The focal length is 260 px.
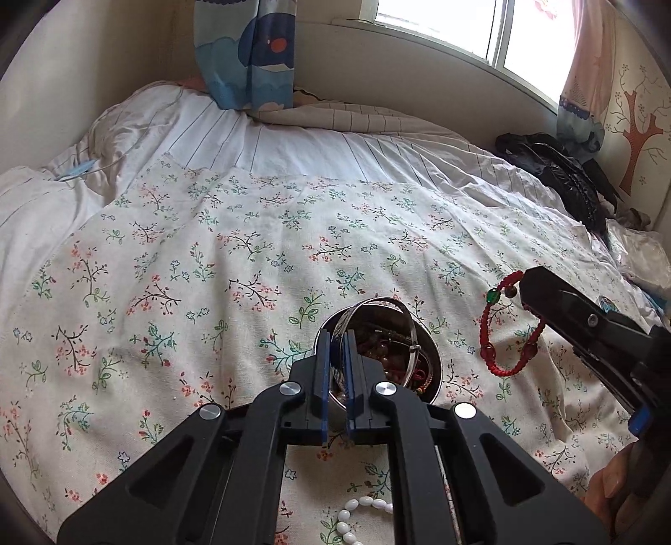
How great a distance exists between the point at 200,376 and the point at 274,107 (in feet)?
2.585

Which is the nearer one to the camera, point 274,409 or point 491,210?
point 274,409

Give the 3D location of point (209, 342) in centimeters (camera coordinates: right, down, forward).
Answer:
(-11.0, 6.2, 20.6)

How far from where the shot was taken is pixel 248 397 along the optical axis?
0.545 feet

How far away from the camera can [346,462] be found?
0.150 m

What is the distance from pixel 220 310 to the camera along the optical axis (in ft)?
0.750

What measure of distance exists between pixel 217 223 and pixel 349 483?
34.2cm

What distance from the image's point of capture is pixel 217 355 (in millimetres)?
199

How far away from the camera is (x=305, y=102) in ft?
2.489

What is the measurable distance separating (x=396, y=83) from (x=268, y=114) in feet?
1.682

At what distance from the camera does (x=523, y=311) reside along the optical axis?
0.799 feet

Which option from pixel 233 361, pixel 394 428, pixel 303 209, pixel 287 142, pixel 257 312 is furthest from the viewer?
pixel 287 142

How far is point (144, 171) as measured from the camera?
34.3cm

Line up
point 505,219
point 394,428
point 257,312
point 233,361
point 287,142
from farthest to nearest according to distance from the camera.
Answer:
1. point 287,142
2. point 505,219
3. point 257,312
4. point 233,361
5. point 394,428

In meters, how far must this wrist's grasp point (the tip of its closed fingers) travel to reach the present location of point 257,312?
0.115

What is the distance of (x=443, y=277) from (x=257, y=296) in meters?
0.211

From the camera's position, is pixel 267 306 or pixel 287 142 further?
pixel 287 142

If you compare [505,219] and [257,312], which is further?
[505,219]

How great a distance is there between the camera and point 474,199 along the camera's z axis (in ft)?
1.669

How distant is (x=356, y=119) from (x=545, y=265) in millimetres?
662

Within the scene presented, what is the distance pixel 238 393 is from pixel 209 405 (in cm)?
11.6

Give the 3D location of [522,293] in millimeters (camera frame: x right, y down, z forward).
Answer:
(84, 9, 92)

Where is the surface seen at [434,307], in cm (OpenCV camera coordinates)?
(11.3, 3.8, 27.1)

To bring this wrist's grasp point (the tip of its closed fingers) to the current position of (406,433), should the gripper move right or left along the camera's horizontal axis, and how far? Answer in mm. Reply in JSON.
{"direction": "right", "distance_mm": 20}

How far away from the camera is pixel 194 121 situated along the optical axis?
48.4 cm

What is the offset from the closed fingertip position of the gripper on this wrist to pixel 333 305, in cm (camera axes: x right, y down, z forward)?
(0.1, -0.3, 12.1)

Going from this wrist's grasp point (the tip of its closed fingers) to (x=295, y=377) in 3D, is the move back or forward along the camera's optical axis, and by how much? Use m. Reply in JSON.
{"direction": "back", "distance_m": 0.042}
